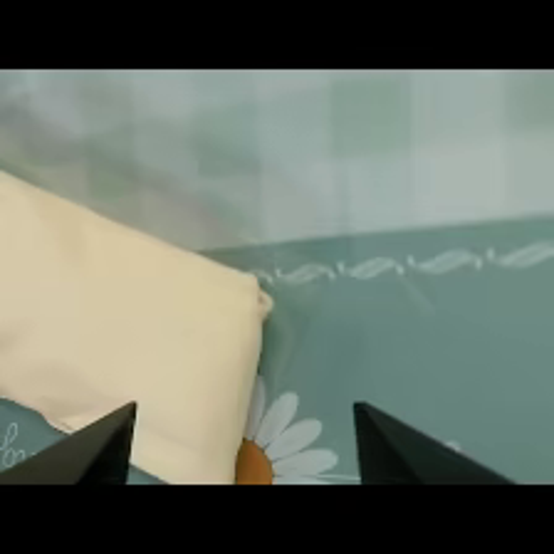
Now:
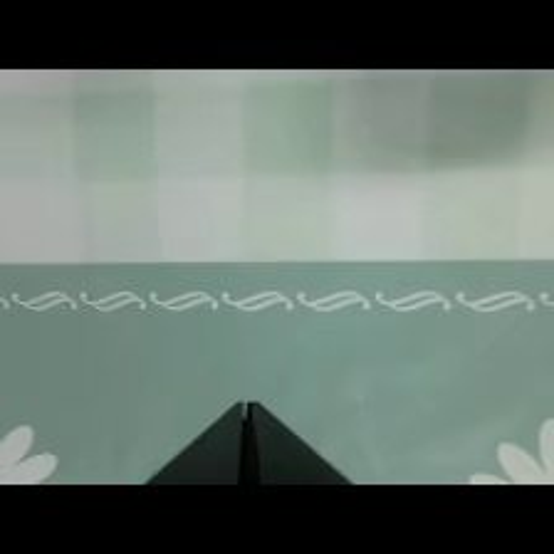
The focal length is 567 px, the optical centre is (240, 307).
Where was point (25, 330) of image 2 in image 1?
[289, 304]
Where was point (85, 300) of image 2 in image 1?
[345, 274]
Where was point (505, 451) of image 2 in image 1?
out of view
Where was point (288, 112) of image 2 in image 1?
out of view
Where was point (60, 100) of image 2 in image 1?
[327, 88]
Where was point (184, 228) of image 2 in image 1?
[448, 198]
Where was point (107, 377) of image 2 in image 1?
[364, 349]
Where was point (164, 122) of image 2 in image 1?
[429, 95]
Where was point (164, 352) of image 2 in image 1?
[424, 324]
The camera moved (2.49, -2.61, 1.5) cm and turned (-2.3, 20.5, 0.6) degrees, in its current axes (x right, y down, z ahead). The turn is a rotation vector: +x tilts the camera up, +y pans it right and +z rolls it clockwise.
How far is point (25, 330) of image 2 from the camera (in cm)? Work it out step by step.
Match in image 1: (289, 304)
Lens distortion: small
Without the rotation = (289, 304) rotated by (2.3, -20.5, -0.6) degrees = (82, 281)
Parallax in x = 82 − 25 = 57 px
Pixels from centre = 82 − 240 = -158 px
Depth = (focal length × move right − pixels from centre × move ahead) ÷ parallax = (567 × 2.49 − (-158) × 1.5) ÷ 57 = (1411.83 − (-237)) ÷ 57 = 1648.83 ÷ 57 = 28.9 cm
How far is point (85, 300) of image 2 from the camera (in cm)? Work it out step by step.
Match in image 1: (345, 274)
Lens distortion: small
Without the rotation = (345, 274) rotated by (2.3, -20.5, -0.6) degrees = (139, 251)
Parallax in x = 139 − 85 = 54 px
Pixels from centre = 139 − 240 = -101 px
Depth = (focal length × move right − pixels from centre × move ahead) ÷ parallax = (567 × 2.49 − (-101) × 1.5) ÷ 54 = (1411.83 − (-151.5)) ÷ 54 = 1563.33 ÷ 54 = 29.0 cm
